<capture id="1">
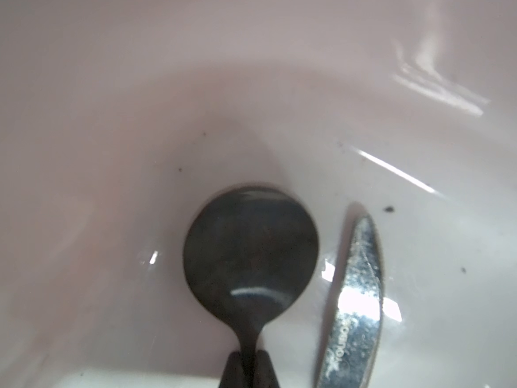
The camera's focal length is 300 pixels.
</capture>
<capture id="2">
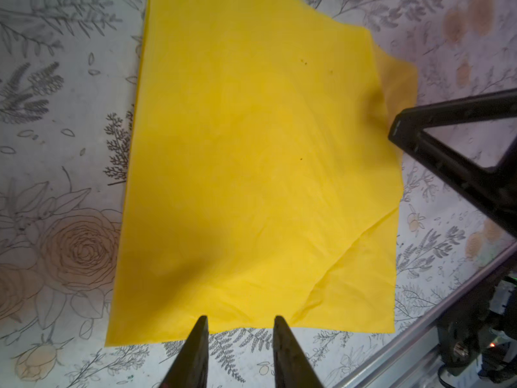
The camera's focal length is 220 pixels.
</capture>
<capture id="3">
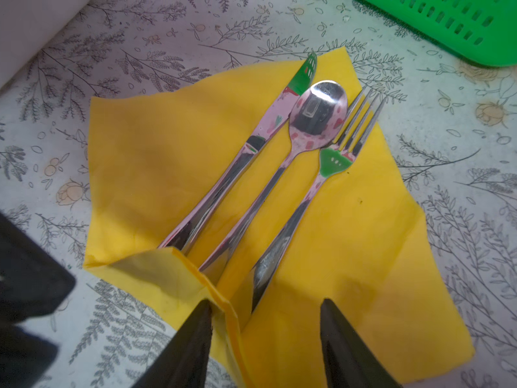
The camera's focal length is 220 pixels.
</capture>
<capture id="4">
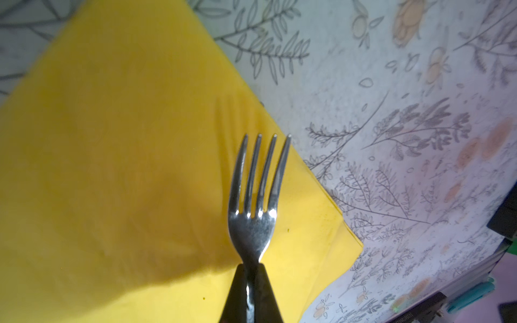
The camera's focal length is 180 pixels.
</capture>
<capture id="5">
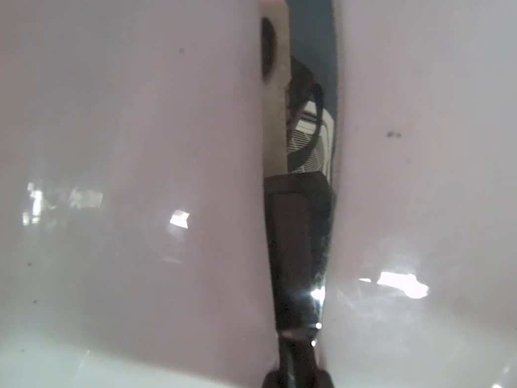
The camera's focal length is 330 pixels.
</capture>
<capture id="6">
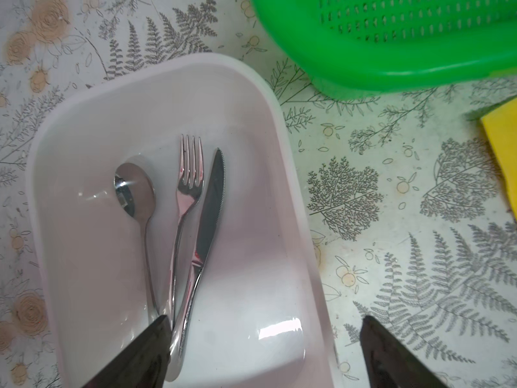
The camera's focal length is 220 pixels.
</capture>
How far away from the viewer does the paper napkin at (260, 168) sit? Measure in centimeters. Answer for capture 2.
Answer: The paper napkin at (260, 168) has a depth from the camera of 13.6 cm.
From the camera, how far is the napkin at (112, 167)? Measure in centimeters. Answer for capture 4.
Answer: The napkin at (112, 167) lies at roughly 6.2 cm from the camera.
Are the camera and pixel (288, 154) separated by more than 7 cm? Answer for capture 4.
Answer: Yes
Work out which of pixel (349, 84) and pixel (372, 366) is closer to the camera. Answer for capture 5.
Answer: Comparing pixel (349, 84) and pixel (372, 366), the smaller distance from the camera belongs to pixel (349, 84).
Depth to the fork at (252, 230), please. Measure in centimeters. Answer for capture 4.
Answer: Relative to the camera, the fork at (252, 230) sits at a depth of 8.4 cm.
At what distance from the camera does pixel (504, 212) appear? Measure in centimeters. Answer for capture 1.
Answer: Pixel (504, 212) is at a depth of 8.3 cm.
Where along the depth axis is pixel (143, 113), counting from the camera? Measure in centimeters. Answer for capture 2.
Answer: From the look of it, pixel (143, 113) is 10.7 cm from the camera.
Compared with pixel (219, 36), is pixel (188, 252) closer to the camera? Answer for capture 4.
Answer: No
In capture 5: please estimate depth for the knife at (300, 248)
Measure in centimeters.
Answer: Seen from the camera, the knife at (300, 248) lies at a depth of 7.5 cm.
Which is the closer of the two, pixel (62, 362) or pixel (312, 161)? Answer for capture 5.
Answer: Between pixel (62, 362) and pixel (312, 161), the one closer to the camera is pixel (312, 161).
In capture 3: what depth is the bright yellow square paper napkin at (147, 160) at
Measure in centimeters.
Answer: The range from the camera to the bright yellow square paper napkin at (147, 160) is 15.3 cm.
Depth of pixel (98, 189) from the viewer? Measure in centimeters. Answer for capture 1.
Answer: The distance between the lens and pixel (98, 189) is 7.6 cm.
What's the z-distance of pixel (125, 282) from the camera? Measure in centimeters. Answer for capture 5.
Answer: From the look of it, pixel (125, 282) is 8.5 cm from the camera.
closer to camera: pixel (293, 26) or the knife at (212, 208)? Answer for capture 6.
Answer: Comparing pixel (293, 26) with the knife at (212, 208), the nearer to the camera is pixel (293, 26).
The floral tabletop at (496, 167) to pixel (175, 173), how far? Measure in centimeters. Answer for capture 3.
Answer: Between the floral tabletop at (496, 167) and pixel (175, 173), the distance is 20.8 cm.
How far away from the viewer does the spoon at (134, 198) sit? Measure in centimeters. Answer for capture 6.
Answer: The distance between the lens and the spoon at (134, 198) is 19.1 cm.
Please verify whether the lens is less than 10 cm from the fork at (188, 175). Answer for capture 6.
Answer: No
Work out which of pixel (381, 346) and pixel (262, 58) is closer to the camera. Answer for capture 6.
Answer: Of pixel (381, 346) and pixel (262, 58), the shallower in depth is pixel (381, 346).
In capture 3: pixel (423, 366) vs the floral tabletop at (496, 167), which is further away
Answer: Of pixel (423, 366) and the floral tabletop at (496, 167), the camera is farther from the floral tabletop at (496, 167).
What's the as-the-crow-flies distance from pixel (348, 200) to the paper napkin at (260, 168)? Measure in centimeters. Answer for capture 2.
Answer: The direct distance between pixel (348, 200) and the paper napkin at (260, 168) works out to 7.5 cm.
